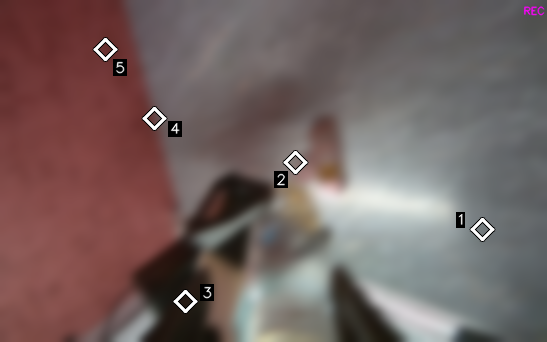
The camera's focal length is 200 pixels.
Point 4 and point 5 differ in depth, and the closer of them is point 5.
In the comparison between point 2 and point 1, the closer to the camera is point 1.
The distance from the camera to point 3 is 7 cm.
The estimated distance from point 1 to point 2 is 27 cm.
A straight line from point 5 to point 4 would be 22 cm long.
